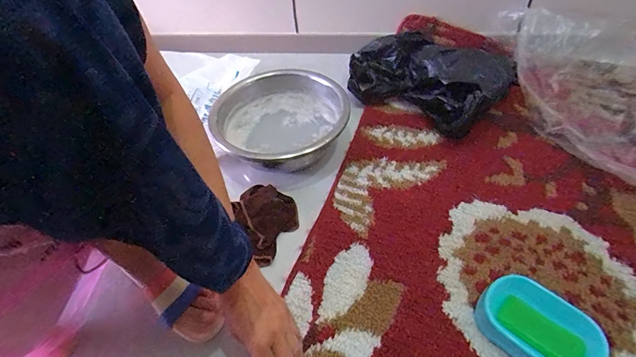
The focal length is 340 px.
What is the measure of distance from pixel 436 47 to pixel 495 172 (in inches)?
13.68

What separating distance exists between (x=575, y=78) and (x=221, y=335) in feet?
3.176

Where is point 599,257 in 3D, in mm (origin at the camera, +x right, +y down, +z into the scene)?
(449, 126, 538)

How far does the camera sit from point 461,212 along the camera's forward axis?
0.612 metres

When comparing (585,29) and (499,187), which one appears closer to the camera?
(499,187)

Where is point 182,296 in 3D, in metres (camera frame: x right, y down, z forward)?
(-0.205, 0.179, 0.509)

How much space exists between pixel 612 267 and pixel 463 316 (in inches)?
10.21

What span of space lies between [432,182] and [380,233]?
0.525 ft

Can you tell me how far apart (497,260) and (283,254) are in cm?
35.2

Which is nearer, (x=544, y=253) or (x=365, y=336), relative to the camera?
(x=365, y=336)

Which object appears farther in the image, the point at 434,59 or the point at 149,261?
the point at 434,59

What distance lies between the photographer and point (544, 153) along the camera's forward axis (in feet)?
2.224

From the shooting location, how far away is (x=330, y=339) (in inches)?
19.08

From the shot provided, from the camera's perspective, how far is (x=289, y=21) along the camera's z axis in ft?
3.119

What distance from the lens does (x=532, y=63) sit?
0.822 meters

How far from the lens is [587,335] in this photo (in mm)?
434

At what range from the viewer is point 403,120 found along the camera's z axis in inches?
31.38

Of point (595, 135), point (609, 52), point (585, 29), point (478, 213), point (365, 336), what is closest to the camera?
point (365, 336)

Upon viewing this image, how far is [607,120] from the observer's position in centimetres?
71.4

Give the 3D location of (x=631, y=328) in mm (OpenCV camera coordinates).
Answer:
(434, 209, 467)

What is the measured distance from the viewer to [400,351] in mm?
470

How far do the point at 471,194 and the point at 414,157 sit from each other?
134 millimetres

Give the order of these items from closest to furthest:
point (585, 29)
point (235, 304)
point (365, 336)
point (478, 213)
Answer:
point (235, 304) < point (365, 336) < point (478, 213) < point (585, 29)
